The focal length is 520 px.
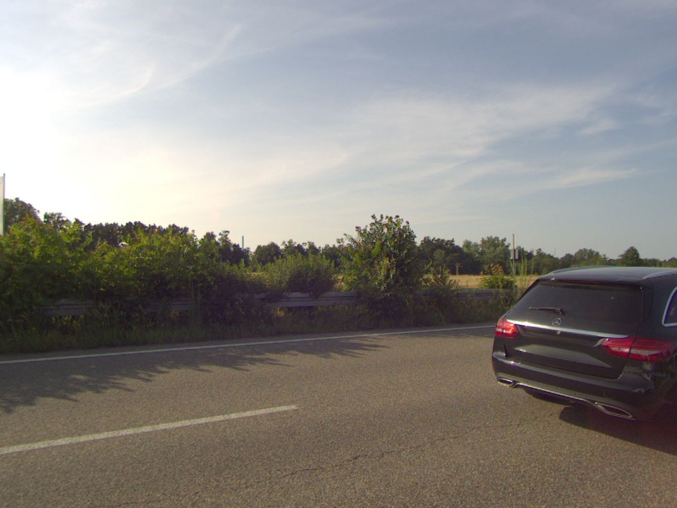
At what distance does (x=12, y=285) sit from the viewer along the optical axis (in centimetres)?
790

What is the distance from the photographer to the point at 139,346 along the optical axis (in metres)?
7.76

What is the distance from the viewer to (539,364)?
3.59m

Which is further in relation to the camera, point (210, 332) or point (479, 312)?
point (210, 332)

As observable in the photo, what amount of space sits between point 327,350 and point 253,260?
3.31 m

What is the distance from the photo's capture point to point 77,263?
924cm

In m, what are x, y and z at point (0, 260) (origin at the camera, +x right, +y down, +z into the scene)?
(-5.47, 0.10, 7.91)

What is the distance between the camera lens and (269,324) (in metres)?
9.87

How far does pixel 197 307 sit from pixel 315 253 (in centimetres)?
342

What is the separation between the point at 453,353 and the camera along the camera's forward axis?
4.22 m

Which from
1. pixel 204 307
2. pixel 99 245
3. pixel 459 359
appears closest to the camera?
pixel 459 359

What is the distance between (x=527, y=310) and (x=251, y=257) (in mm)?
7721

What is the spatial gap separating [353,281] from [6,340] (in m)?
7.48

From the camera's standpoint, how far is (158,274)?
31.3 feet

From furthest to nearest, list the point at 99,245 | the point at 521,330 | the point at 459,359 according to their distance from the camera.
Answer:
1. the point at 99,245
2. the point at 459,359
3. the point at 521,330

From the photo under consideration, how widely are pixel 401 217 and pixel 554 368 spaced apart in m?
9.65

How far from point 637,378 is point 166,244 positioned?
7.78 m

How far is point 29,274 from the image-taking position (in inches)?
315

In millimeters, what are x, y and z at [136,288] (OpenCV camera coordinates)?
(-3785, 614, 9360)

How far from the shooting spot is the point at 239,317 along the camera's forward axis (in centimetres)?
1006

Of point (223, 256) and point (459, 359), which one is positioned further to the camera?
point (223, 256)

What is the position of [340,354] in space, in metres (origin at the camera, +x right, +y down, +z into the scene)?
(0.02, 1.45, 7.78)

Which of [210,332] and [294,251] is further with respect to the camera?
[294,251]
